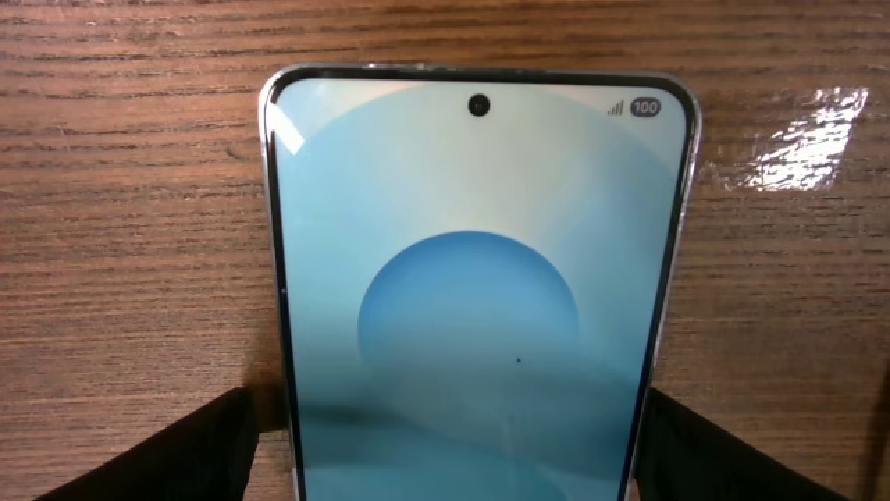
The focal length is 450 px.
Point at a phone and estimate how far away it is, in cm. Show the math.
Location: (477, 188)
Opposite edges: (277, 282), (668, 282)
Size in pixels = 668 − 277 = 391 px
True size ≈ 7.2 cm
Distance = focal length × true size / size in pixels = 450 × 7.2 / 391 = 8.3 cm
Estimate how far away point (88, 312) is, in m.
0.09
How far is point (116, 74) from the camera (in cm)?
7.7
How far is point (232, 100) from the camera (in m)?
0.08
